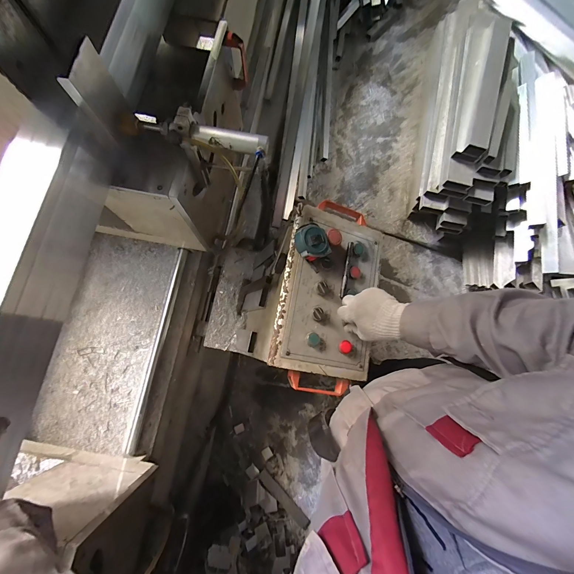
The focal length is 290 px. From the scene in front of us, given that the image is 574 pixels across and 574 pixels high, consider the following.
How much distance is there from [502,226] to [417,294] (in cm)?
44.4

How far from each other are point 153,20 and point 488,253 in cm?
145.4

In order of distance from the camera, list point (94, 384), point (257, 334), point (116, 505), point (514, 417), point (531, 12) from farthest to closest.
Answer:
1. point (531, 12)
2. point (94, 384)
3. point (257, 334)
4. point (116, 505)
5. point (514, 417)

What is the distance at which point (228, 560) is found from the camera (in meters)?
0.97

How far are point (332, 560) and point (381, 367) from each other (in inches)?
45.78

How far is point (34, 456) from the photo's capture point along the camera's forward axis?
2.211 feet

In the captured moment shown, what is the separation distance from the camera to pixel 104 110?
0.49 metres

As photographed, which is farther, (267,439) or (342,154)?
(342,154)

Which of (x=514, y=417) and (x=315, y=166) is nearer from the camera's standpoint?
(x=514, y=417)

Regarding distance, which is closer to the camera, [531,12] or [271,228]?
[271,228]

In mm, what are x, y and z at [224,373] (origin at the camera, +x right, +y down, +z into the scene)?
(-252, 345, 1163)

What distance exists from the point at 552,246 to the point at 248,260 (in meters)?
1.19

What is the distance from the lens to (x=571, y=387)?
0.683 feet

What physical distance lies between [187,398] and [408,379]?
0.79 metres

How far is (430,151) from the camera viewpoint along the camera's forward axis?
52.99 inches

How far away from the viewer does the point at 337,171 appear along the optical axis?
156.0 cm

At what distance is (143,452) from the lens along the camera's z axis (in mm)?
782

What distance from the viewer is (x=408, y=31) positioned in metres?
1.80

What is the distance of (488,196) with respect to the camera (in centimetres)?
115.2

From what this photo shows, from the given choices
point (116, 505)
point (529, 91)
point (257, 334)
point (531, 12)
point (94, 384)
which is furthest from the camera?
point (531, 12)

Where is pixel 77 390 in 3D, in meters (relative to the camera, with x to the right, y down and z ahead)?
(-0.641, 0.318, 0.891)

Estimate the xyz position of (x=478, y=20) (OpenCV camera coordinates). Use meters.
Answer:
(0.832, -1.156, 1.265)

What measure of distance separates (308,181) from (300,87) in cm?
42.6
